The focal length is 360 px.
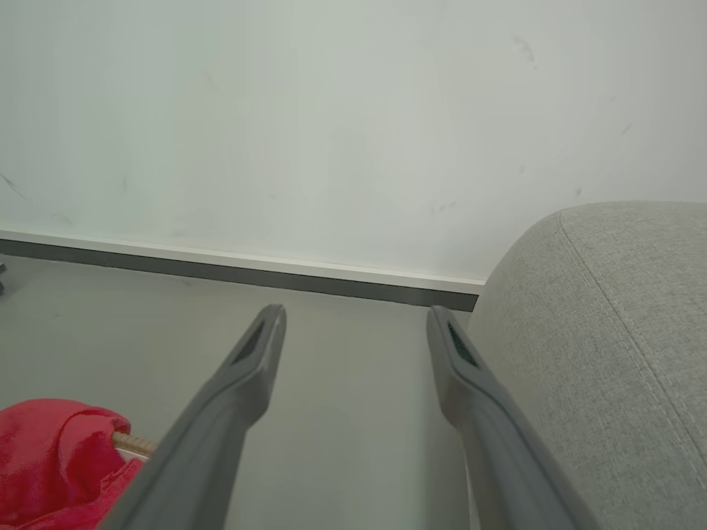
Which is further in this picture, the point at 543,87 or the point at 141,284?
the point at 141,284

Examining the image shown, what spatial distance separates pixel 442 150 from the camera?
54.0cm

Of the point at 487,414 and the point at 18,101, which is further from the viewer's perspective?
the point at 18,101

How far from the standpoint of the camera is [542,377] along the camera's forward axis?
0.722 ft

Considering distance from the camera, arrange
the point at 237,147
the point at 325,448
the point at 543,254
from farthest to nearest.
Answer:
the point at 237,147 > the point at 325,448 > the point at 543,254

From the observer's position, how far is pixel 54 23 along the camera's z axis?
1.754 ft

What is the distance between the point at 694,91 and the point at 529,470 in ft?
2.01

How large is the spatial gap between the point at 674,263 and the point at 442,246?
1.367 feet

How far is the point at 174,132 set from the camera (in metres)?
0.60

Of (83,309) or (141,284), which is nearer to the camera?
(83,309)

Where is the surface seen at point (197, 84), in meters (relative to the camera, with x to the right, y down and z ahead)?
(-0.232, -0.267, 0.551)

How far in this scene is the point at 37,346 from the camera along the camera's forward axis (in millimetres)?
594

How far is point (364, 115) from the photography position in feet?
1.75

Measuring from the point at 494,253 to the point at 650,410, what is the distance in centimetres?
48.0

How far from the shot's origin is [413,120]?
20.68 inches

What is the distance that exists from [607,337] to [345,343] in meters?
0.46

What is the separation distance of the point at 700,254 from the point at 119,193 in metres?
0.81

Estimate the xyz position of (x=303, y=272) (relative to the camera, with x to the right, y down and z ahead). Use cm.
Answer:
(-9.5, 1.5, 68.7)

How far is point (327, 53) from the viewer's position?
19.68 inches

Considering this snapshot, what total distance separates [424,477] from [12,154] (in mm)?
902

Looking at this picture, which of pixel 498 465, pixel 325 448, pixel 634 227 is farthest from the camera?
pixel 325 448

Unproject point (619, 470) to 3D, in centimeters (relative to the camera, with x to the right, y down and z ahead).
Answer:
(11.9, 9.2, 14.7)

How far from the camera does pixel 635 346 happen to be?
0.18 meters
